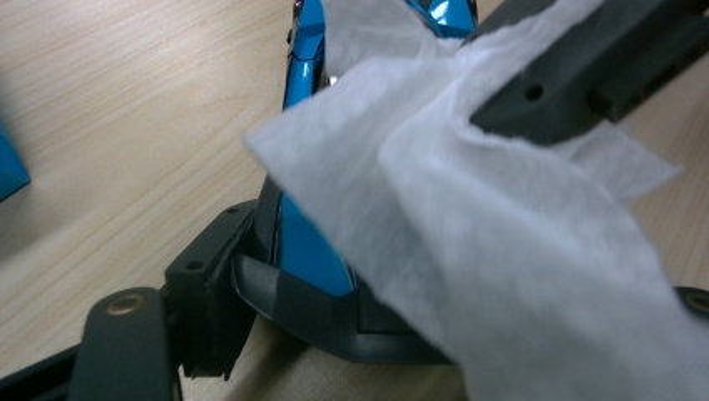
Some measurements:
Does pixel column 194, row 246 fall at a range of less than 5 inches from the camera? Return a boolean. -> true
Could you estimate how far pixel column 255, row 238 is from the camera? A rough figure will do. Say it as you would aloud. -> three inches
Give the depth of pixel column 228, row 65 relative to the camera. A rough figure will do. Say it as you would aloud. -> six inches
